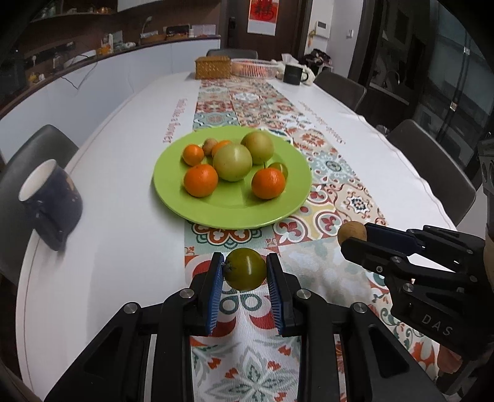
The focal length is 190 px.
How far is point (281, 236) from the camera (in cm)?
21.0
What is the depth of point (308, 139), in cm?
36.4
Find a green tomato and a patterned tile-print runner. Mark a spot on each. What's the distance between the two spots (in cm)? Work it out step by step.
Green tomato: pixel (245, 269), depth: about 11.2 cm
Patterned tile-print runner: pixel (333, 166), depth: about 31.0 cm
Gap across the image: about 19.7 cm
Depth gap = 31.0 - 11.2 = 19.8 cm
Straight-line distance = sqrt(gap across the image^2 + depth gap^2) = sqrt(19.7^2 + 19.8^2) = 27.9 cm
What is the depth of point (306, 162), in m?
0.270
